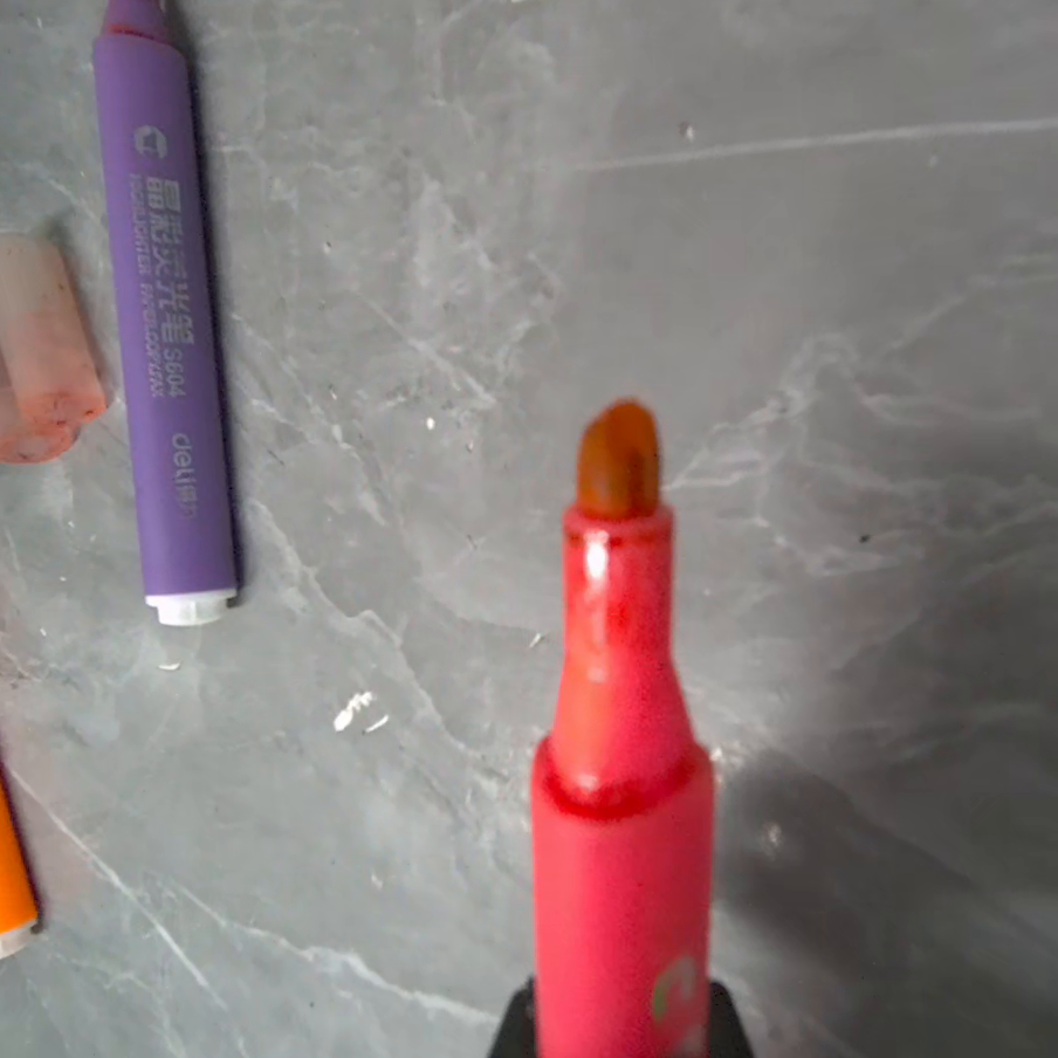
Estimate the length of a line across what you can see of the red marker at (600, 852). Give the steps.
Physical size ~ 1.3 cm
Edge pixels: (535, 852), (712, 852)
Size in pixels = 712 - 535 = 177 px
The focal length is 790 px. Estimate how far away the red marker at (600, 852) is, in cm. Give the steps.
Distance = focal length * physical size / size in pixels = 790 * 1.3 / 177 = 5.8 cm
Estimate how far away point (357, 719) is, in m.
0.145
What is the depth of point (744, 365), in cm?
10.5
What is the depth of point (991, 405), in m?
0.092
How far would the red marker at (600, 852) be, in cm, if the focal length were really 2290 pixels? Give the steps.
Distance = focal length * physical size / size in pixels = 2290 * 1.3 / 177 = 16.8 cm
